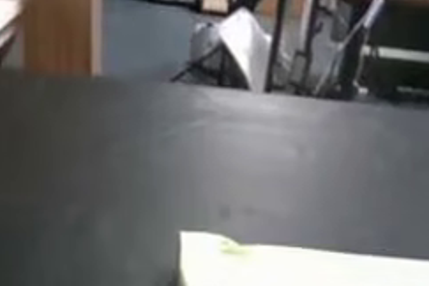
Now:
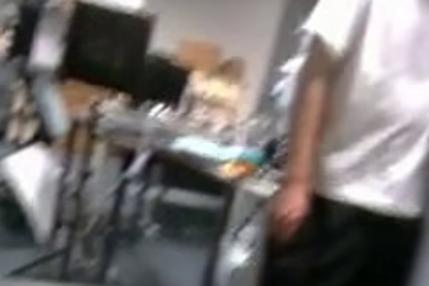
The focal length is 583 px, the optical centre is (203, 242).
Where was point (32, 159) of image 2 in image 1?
[241, 25]
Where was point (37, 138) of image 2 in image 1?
[237, 4]
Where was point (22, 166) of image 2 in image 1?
[232, 33]
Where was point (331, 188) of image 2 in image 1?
out of view
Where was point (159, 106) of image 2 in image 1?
out of view
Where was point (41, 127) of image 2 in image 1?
out of view
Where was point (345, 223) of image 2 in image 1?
out of view
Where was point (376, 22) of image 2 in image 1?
out of view
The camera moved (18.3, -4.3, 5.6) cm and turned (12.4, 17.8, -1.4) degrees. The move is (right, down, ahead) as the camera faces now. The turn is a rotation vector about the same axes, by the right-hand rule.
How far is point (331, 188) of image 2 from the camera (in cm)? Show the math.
Match in image 1: out of view, so can't triangulate
Depth by eye ≈ 128.8 cm
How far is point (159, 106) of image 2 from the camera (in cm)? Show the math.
Match in image 1: out of view, so can't triangulate
Depth by eye ≈ 413.7 cm
